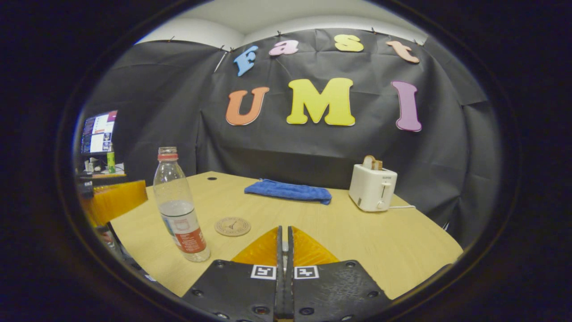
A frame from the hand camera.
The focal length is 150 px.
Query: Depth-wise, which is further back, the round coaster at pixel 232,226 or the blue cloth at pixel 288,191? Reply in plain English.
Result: Given the round coaster at pixel 232,226 and the blue cloth at pixel 288,191, the farther one from the lens is the blue cloth.
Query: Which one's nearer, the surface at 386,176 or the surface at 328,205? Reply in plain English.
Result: In this photo, of the surface at 386,176 and the surface at 328,205, the one closer to the camera is the surface at 386,176.
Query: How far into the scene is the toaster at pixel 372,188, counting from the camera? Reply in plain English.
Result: In this image, the depth of the toaster at pixel 372,188 is roughly 0.436 m.
